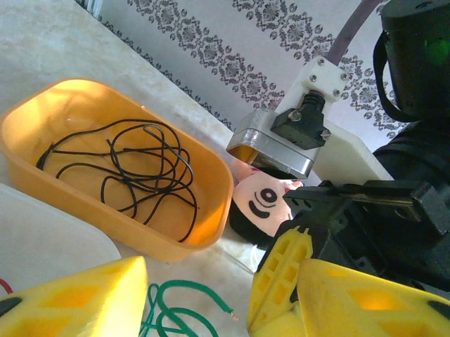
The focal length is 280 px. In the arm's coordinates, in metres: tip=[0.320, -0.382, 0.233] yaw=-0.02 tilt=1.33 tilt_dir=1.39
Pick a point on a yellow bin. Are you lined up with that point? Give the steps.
Yellow bin: at (211, 182)
Where the gripper would land if lowered straight down: below the picture
Gap right in the picture: about 0.085 m
Gap up in the picture: about 0.229 m
Picture right, in the arm's axes = (cos(yaw), sin(yaw)) = (cos(-0.02), sin(-0.02)) = (1.000, -0.020)
Picture up, in the arm's axes = (-sin(yaw), cos(yaw)) = (0.020, 1.000)
Move = gap right * picture right + gap up * picture up = 0.085 * (1.000, -0.020) + 0.229 * (0.020, 1.000) = (0.090, 0.227) m
New position = tip + move = (0.320, -0.382) + (0.090, 0.227) = (0.410, -0.155) m
Distance to move = sqrt(0.090^2 + 0.227^2) = 0.244 m
Lined up (within 0.02 m)? 0.244 >= 0.02, so no
